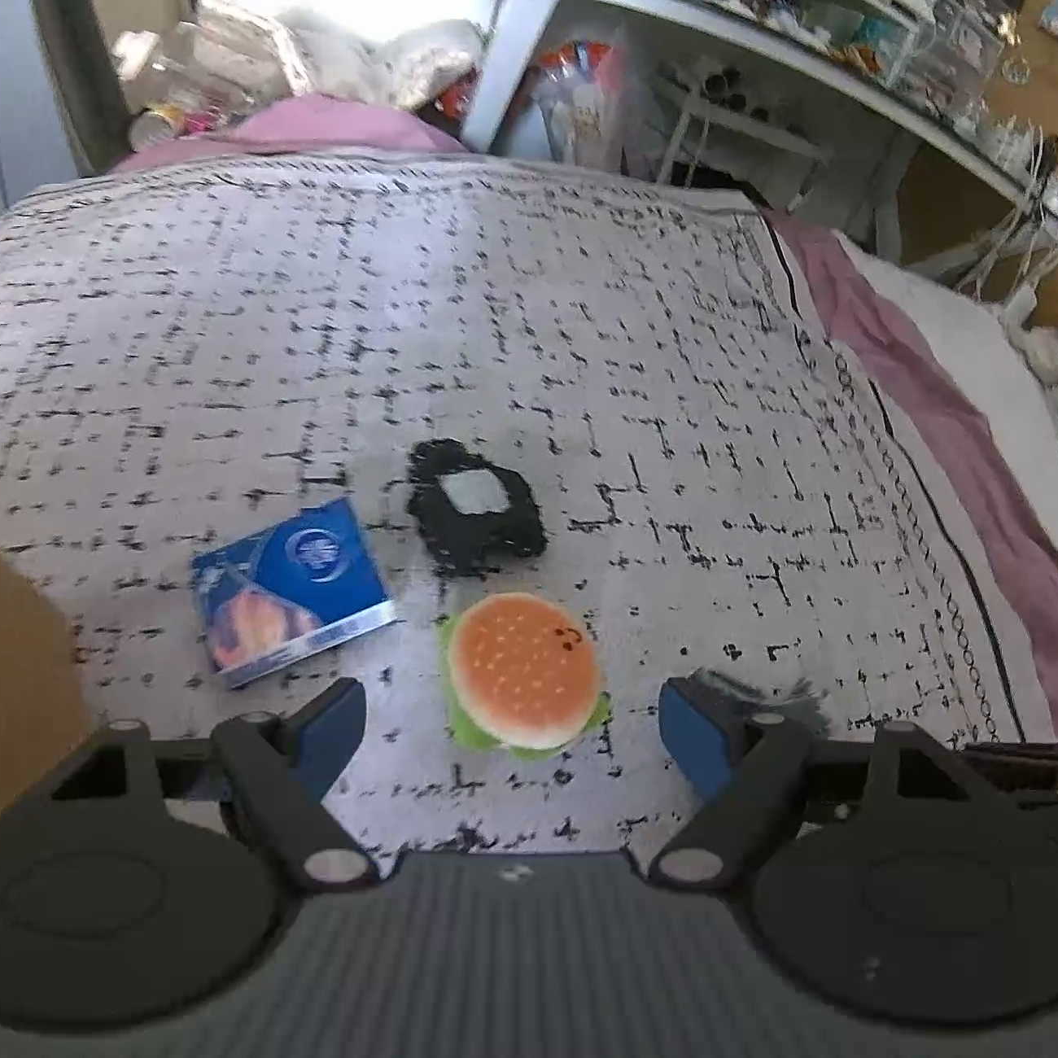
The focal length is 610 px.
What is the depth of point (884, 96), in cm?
48.2
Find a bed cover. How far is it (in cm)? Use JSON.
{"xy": [439, 325], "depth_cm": 34.0}
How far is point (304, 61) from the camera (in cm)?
51.7
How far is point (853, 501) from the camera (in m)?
0.323
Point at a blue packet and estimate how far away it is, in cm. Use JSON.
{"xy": [295, 589], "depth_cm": 21.0}
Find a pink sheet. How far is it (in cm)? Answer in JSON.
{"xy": [953, 424], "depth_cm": 39.6}
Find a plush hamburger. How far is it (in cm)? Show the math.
Position in the image: (526, 675)
Edges: (445, 689), (596, 661)
Size in the image = √((596 − 445)² + (689 − 661)²) = 154 px
Physical size ≈ 5.1 cm
Distance from the camera = focal length × physical size ÷ size in the image = 610 × 5.1 ÷ 154 = 20.2 cm
